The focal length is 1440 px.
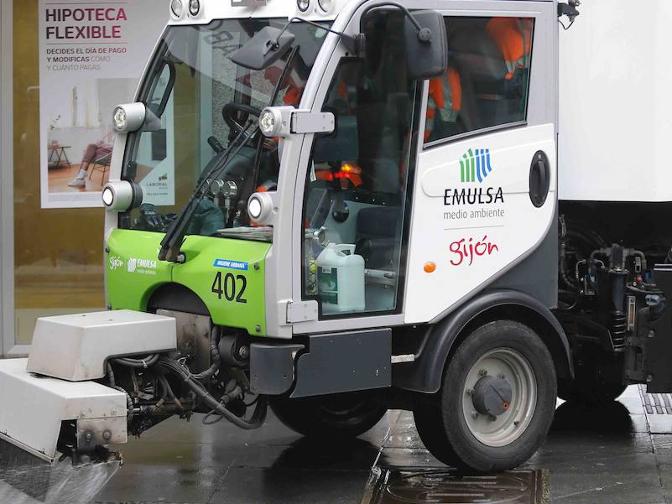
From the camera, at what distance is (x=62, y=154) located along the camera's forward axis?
10.9 meters

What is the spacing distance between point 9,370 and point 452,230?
2.23 metres

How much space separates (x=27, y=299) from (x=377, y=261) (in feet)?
15.6

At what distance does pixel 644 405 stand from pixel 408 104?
352cm

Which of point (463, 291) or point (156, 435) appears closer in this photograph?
point (463, 291)

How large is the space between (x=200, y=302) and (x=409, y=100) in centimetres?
142

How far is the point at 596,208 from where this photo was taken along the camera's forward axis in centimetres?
810

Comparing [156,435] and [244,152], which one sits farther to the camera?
[156,435]

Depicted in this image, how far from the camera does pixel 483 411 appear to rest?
24.1 ft

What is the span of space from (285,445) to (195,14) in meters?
2.53

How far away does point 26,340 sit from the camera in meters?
10.9

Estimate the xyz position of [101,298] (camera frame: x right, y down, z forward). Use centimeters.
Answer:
(-182, 37, 1124)

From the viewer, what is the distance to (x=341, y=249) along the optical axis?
681cm

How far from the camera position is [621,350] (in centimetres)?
805

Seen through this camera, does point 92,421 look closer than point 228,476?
Yes

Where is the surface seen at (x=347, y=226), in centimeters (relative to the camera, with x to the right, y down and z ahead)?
(6, -12, 685)

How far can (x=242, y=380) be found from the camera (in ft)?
22.8

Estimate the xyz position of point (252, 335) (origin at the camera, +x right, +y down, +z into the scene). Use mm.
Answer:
(-394, 399, 6848)

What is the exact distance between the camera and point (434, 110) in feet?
22.9

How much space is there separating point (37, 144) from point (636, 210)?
193 inches

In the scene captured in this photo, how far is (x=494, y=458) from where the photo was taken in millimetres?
7365
